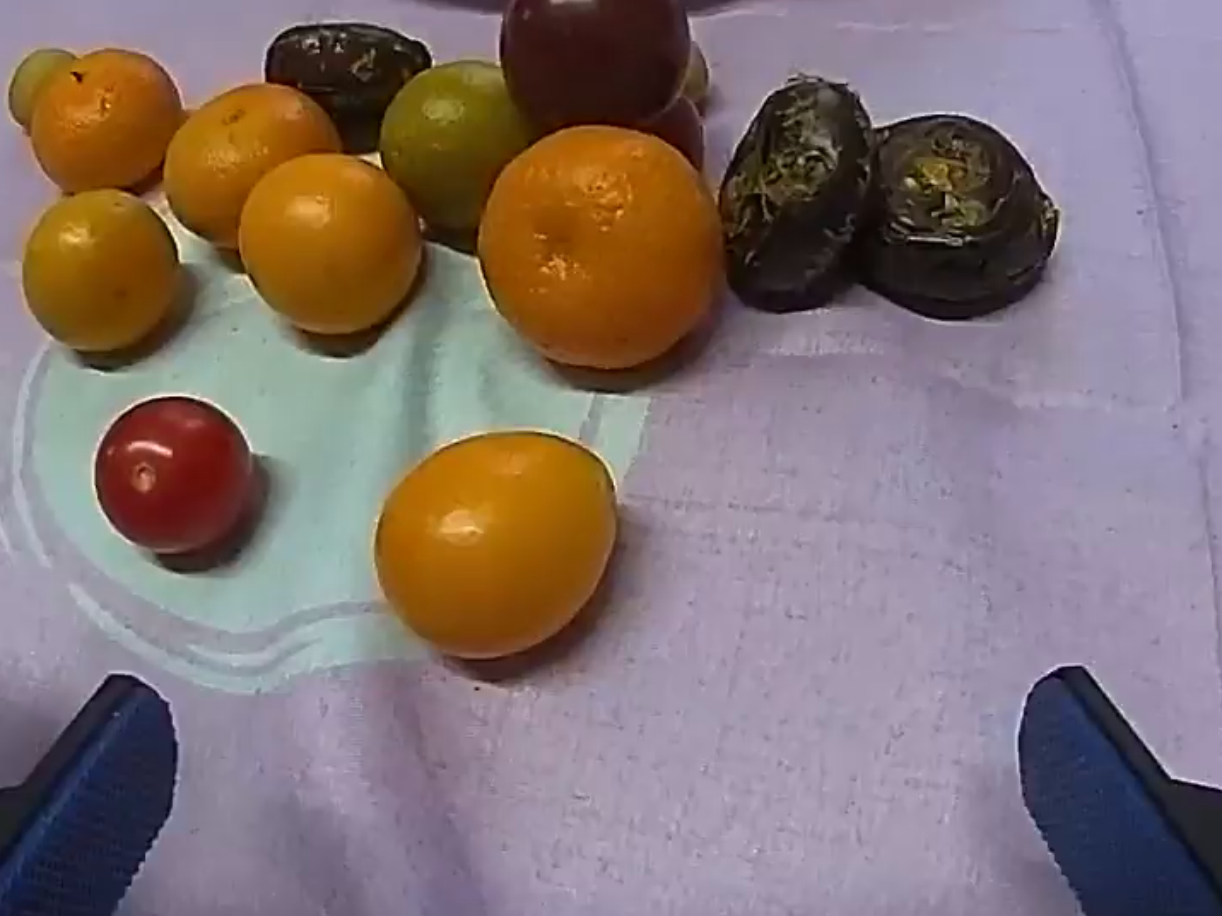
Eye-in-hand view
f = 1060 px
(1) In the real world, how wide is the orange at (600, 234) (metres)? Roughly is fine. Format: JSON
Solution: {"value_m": 0.04}
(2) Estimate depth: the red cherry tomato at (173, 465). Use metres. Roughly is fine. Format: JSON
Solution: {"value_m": 0.18}
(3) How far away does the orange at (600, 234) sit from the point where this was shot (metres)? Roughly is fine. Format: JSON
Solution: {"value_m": 0.18}
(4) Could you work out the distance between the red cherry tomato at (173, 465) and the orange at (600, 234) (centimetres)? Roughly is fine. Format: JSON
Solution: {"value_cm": 9}
